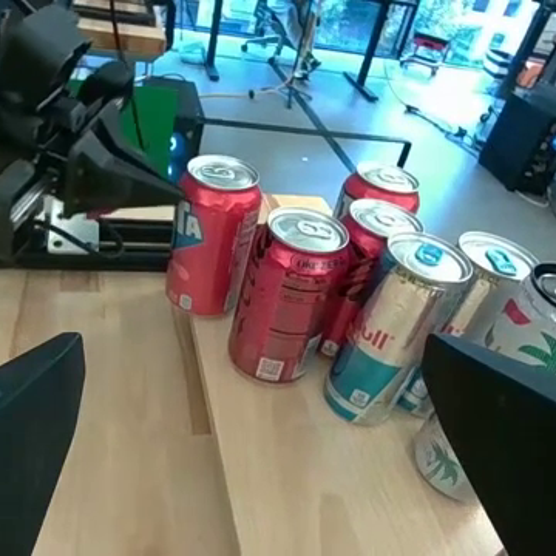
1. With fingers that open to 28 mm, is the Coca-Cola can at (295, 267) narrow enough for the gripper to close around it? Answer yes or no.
No
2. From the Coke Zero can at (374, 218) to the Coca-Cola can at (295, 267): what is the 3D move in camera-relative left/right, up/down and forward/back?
Left by 61 mm, then down by 35 mm, then back by 39 mm
